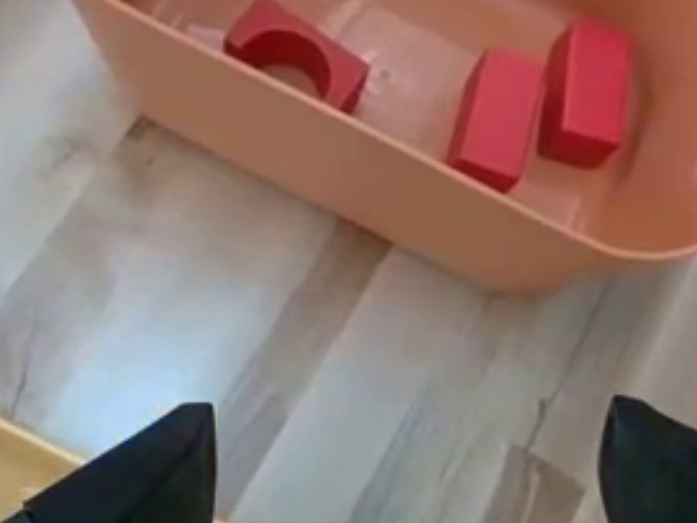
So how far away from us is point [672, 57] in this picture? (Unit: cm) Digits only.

39.7

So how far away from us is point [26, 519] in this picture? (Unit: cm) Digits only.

7.1

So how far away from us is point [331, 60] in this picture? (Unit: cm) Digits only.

37.5

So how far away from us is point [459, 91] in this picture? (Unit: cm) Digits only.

41.3

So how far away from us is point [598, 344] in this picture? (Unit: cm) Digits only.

39.1

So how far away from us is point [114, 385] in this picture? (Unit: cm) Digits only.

34.8

